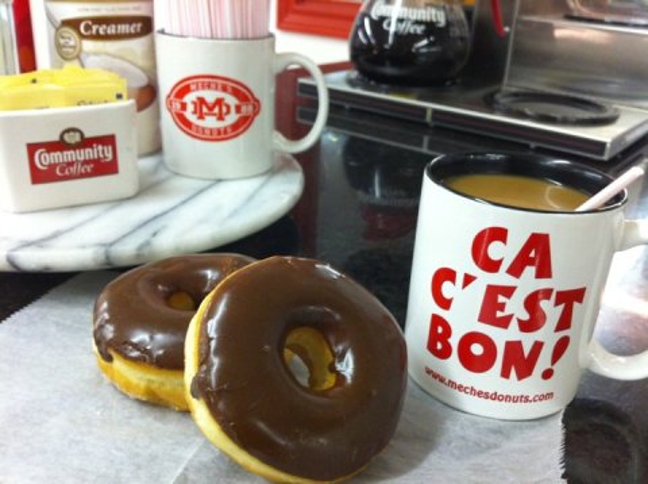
camera proximity the chocolate glazed donut at column 154, row 322 vs the meche's donuts logo at column 212, row 107 - the chocolate glazed donut
the mug handle at column 321, row 103 maximum length - 6.3 cm
the white ceramic mug at column 226, row 104 camera range - 65.4 cm
far object the red text on mug at column 501, row 311 vs the mug handle at column 321, row 103 - the mug handle
the meche's donuts logo at column 212, row 107 major axis length - 5.7 cm
width across the red text on mug at column 501, row 311 - 6.7 cm
